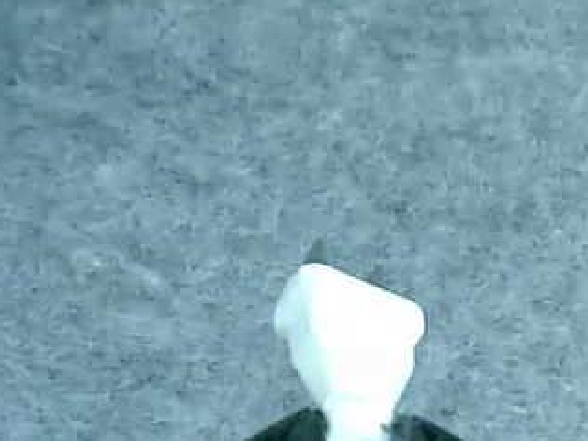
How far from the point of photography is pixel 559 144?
193 millimetres

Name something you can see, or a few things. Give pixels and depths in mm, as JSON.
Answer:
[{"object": "white two-prong plug", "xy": [351, 329], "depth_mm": 139}]

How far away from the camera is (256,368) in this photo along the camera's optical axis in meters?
0.206

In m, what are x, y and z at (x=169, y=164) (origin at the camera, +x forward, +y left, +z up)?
(0.199, 0.028, 0.013)

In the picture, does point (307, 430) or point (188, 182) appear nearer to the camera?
point (307, 430)

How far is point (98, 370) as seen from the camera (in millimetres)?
208

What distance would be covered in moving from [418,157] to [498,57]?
29 mm

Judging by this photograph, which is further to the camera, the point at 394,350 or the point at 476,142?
the point at 476,142

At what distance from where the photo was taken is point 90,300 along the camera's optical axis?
205 mm

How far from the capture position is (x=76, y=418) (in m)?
0.210

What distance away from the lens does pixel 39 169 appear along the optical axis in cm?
20.1

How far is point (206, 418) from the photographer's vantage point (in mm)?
209

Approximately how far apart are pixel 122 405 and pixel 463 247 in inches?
3.65

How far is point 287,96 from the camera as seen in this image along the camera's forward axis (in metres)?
0.195

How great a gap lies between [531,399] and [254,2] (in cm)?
11.7

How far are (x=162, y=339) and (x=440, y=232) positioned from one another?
0.072m

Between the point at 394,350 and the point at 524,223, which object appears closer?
the point at 394,350

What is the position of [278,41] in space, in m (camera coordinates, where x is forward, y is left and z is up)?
(0.194, 0.003, 0.040)
